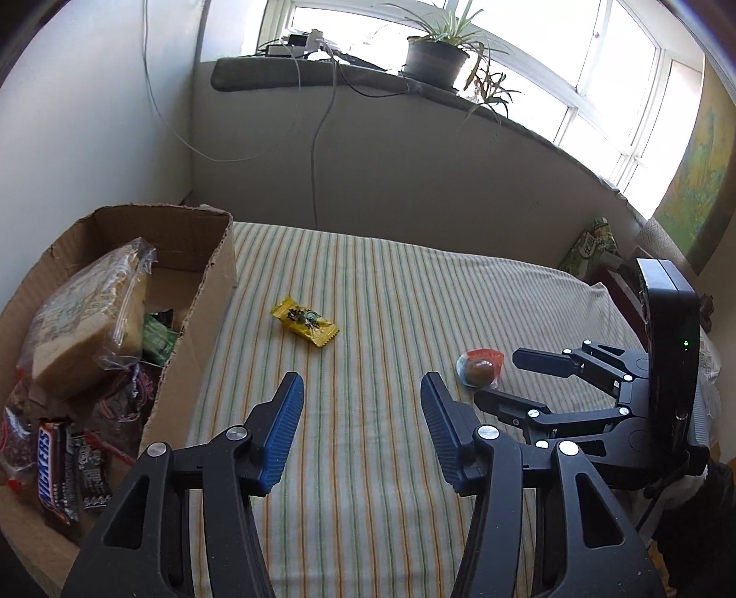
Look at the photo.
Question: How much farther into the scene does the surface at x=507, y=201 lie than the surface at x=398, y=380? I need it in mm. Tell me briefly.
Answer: Around 458 mm deeper.

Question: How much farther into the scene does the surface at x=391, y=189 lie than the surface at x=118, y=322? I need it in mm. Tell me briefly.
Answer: Around 509 mm deeper.

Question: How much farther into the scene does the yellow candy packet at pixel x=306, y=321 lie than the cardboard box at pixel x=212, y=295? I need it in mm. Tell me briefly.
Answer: Around 50 mm deeper.

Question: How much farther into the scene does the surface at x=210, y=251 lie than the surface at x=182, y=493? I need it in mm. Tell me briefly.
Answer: Around 147 mm deeper.

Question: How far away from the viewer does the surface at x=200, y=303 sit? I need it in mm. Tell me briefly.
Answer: 134 mm.

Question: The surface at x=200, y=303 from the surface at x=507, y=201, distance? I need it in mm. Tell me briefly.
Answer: I'd say 762 mm.

